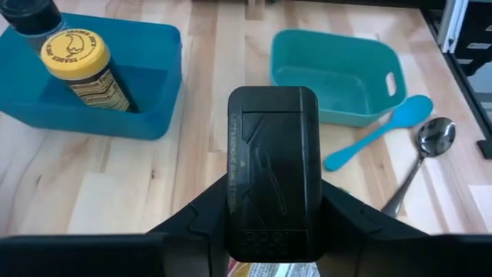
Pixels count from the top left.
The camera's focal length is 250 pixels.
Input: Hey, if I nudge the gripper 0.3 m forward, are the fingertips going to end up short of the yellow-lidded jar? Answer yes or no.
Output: no
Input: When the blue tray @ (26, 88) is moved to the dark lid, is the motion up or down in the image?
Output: up
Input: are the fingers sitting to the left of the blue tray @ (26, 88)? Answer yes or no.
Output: no
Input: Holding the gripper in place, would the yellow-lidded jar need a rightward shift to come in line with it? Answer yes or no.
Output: yes
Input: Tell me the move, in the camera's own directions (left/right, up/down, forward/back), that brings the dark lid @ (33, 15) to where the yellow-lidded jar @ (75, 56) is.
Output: right by 0.058 m, down by 0.047 m, back by 0.028 m
